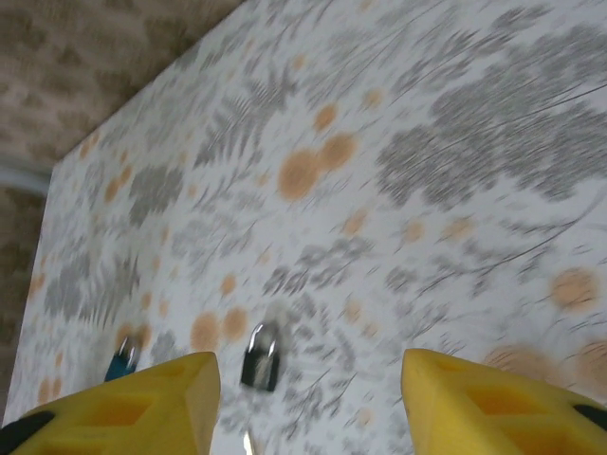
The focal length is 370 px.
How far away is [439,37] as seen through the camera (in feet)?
0.896

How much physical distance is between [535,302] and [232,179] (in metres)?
0.285

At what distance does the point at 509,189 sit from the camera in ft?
0.714

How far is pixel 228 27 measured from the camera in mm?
466

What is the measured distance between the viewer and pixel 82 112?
646 millimetres

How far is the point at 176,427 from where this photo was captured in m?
0.066

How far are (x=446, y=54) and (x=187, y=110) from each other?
0.330 meters

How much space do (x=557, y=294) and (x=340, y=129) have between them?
0.642ft

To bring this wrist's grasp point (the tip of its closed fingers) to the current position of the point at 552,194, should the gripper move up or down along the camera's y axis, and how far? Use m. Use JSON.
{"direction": "up", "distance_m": 0.054}

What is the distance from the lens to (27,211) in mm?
777

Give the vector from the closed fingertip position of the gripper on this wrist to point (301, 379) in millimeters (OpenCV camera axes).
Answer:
(-5, 77, 179)

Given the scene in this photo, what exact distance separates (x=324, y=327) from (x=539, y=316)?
5.38 inches

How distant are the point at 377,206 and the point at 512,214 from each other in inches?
3.50

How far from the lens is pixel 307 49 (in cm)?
36.0

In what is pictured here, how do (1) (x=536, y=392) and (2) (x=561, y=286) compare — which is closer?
(1) (x=536, y=392)

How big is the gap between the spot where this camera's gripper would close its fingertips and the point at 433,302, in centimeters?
15.6

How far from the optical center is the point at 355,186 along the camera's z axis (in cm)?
28.6

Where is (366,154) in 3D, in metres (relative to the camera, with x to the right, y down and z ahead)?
(0.047, -0.056, 0.287)

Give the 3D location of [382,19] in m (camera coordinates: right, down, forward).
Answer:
(0.065, -0.176, 0.311)

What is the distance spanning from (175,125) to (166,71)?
0.118 meters

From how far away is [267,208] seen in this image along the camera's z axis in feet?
1.112

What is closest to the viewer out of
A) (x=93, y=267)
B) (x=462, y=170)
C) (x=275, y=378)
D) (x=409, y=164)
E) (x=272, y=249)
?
(x=462, y=170)

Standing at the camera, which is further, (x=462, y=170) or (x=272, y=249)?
(x=272, y=249)

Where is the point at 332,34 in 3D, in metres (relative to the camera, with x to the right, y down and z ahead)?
(0.024, -0.180, 0.345)

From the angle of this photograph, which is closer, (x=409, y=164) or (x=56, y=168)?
(x=409, y=164)

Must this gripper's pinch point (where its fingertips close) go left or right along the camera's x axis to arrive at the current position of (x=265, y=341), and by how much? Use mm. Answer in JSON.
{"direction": "left", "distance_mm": 35}

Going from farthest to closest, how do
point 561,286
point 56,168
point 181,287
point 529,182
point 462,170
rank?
point 56,168, point 181,287, point 462,170, point 529,182, point 561,286
